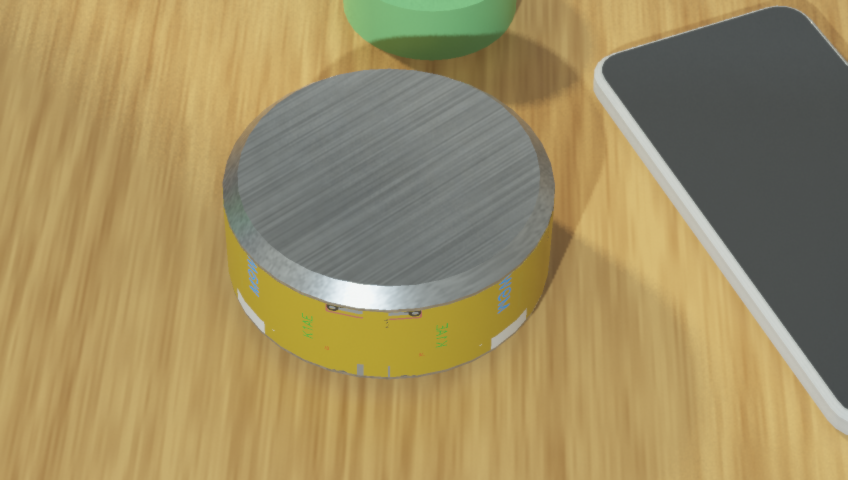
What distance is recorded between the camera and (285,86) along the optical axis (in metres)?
0.605

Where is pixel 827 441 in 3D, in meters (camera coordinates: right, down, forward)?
(0.100, 0.050, 0.522)

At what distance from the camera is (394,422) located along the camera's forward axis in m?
0.524

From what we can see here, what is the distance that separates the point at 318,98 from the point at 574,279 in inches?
3.27

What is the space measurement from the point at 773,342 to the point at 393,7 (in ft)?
0.488

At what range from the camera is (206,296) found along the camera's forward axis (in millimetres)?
551

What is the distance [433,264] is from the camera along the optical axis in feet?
1.682

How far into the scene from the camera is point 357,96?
552 millimetres

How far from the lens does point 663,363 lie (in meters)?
0.538

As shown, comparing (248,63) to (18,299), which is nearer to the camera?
(18,299)

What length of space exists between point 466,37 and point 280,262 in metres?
0.125

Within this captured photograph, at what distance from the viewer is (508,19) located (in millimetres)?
620

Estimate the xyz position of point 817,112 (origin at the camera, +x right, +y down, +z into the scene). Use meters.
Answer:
(0.110, -0.036, 0.589)

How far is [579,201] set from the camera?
57.6 centimetres

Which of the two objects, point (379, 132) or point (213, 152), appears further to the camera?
point (213, 152)

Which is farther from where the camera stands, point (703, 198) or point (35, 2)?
point (35, 2)

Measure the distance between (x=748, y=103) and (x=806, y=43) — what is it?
32mm

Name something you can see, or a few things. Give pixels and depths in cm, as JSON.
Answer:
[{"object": "can", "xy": [388, 223], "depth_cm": 52.1}]
